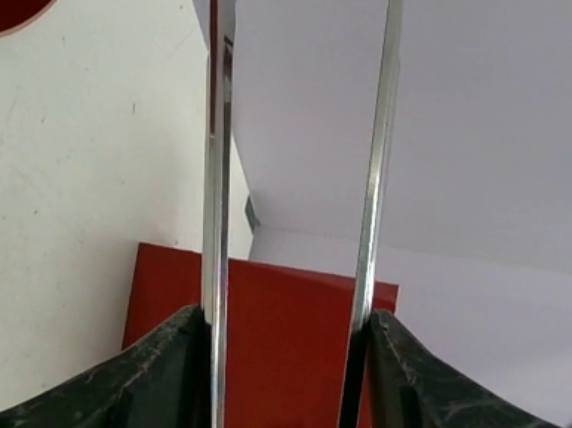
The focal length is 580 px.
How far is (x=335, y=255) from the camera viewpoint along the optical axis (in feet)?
3.77

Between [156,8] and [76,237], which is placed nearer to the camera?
[76,237]

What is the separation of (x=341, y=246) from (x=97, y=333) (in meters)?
0.69

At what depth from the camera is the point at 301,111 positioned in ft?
2.64

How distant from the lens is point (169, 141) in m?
0.64

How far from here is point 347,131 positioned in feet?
2.70

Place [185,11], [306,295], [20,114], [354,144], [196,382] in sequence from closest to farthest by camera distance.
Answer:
[196,382] < [20,114] < [306,295] < [185,11] < [354,144]

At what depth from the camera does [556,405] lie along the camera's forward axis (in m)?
0.99

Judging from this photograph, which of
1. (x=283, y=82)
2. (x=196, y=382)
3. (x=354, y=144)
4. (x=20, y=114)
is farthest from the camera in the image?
(x=354, y=144)

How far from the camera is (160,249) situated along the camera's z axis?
585 mm

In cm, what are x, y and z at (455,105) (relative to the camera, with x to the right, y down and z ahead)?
(21.1, -13.3, 72.4)

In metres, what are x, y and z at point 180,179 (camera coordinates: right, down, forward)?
(-0.122, -0.039, 0.684)

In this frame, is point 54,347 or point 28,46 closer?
point 28,46

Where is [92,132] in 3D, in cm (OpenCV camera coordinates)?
(-15.3, -6.4, 47.3)

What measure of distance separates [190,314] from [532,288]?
107.2cm

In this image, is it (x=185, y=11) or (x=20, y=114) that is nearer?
(x=20, y=114)

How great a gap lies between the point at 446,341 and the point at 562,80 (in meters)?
0.57

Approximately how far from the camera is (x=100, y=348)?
0.54 metres

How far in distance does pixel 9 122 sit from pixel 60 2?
0.10m

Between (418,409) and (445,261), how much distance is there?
42.72 inches

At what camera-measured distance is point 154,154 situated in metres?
0.60

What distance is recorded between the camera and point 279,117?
0.83 metres

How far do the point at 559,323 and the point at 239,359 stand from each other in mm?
763
